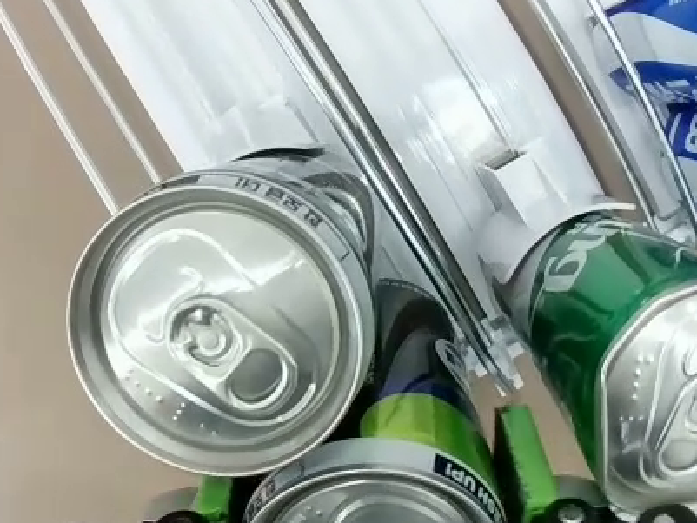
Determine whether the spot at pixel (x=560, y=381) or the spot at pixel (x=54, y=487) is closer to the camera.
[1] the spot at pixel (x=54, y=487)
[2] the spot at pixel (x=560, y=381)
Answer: 2
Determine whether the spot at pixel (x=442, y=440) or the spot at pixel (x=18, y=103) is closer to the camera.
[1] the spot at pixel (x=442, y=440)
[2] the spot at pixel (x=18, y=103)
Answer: 1
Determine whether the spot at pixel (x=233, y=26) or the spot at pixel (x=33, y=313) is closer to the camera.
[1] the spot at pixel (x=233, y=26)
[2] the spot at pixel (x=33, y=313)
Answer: 1
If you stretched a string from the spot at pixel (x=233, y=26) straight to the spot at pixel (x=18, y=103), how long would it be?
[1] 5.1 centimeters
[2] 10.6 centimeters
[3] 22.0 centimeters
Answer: 2
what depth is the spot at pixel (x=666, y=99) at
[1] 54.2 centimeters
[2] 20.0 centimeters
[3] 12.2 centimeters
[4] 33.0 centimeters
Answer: 2
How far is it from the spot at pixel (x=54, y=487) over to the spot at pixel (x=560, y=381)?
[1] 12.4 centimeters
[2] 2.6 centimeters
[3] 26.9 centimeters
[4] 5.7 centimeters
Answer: 3
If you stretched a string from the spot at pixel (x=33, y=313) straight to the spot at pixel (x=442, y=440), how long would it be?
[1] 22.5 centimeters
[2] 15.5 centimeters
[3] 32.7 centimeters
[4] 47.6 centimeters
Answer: 1
